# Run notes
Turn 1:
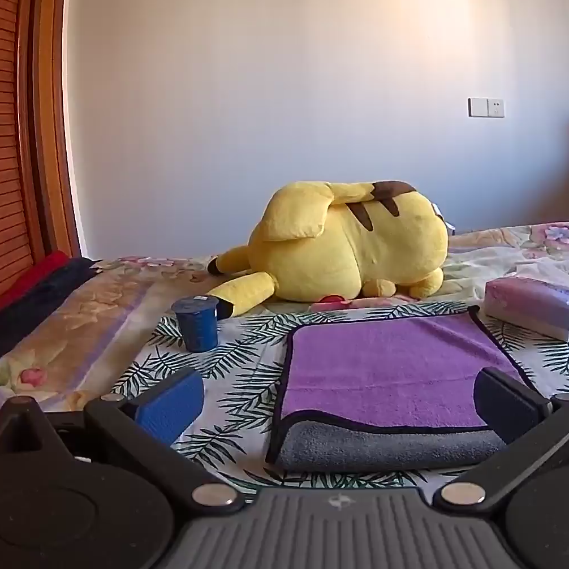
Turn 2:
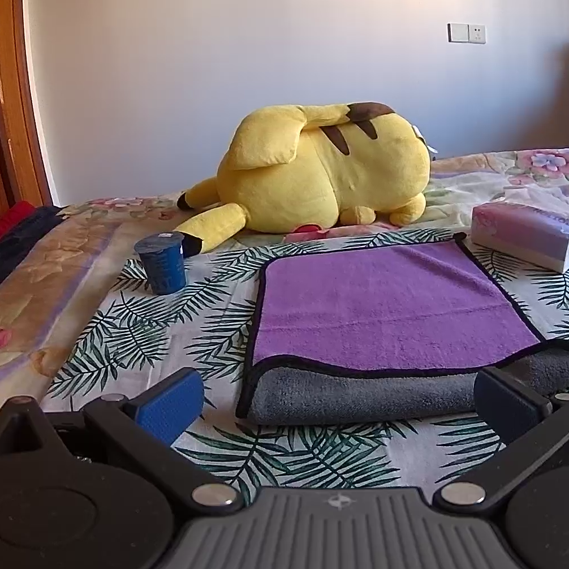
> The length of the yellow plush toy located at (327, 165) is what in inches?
About 14.6 inches
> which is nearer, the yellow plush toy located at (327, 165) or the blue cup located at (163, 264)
The blue cup
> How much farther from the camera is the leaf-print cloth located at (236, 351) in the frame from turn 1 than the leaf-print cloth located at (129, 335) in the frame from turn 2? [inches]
5.0 inches
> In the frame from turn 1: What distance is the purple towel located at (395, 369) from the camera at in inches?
About 19.4 inches
